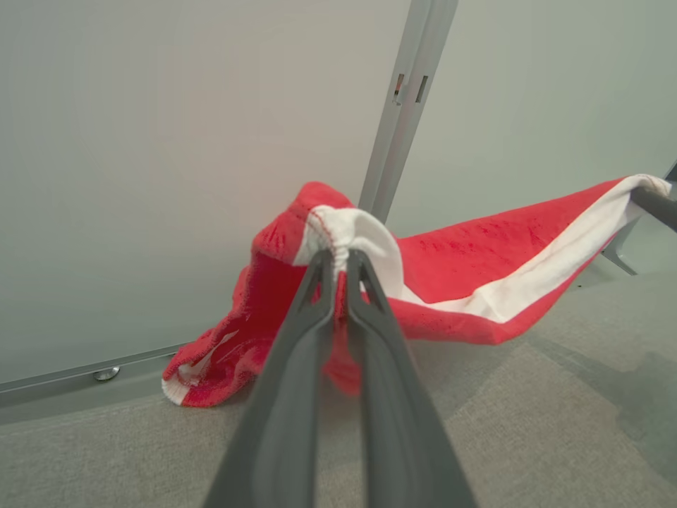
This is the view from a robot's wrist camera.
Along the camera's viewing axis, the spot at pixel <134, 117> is 12.1 inches out.
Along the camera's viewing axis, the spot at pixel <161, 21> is 10.7 inches out.
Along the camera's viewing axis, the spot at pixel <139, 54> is 11.0 inches out.
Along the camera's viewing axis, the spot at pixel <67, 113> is 11.1 inches out.
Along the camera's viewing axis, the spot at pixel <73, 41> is 10.0 inches out.
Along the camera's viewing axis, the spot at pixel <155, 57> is 11.3 inches out.
